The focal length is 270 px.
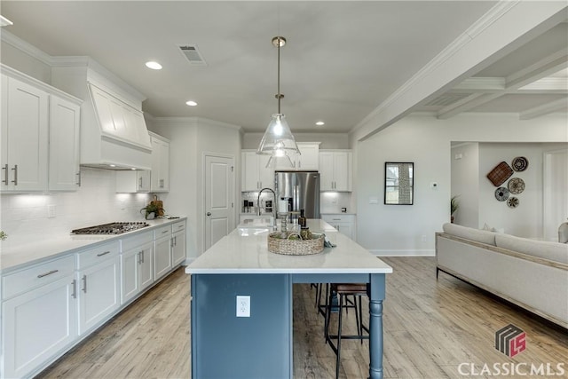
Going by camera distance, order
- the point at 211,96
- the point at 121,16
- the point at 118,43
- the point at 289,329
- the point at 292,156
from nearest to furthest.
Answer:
the point at 289,329
the point at 121,16
the point at 118,43
the point at 211,96
the point at 292,156

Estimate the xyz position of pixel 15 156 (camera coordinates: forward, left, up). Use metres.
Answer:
(2.02, 2.01, 0.25)

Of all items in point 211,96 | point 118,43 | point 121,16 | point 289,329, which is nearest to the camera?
point 289,329

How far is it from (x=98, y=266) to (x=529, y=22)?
12.5 feet

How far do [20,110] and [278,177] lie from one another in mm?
4156

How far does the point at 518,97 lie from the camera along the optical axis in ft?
14.1

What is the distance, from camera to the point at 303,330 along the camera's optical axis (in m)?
2.60

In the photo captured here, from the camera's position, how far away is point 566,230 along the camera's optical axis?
357 cm

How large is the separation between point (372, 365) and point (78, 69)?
3664 millimetres

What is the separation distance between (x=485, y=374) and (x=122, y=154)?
394 centimetres

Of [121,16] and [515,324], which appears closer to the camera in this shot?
[121,16]

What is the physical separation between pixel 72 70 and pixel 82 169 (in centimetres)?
105

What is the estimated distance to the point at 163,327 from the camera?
268 cm

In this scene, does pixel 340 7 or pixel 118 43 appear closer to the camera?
pixel 340 7

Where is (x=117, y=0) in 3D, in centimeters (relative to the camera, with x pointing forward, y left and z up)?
(190, 117, 133)

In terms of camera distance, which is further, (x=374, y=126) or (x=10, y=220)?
(x=374, y=126)

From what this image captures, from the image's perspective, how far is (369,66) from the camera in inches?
113

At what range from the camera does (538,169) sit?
20.7 ft

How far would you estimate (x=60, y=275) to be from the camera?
209cm

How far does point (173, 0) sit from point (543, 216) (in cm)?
831

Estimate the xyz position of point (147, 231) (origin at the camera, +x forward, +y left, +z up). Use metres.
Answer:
(3.47, 1.75, -0.54)

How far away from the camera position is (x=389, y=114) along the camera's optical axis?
3936 millimetres

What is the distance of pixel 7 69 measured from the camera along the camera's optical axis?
1932 mm
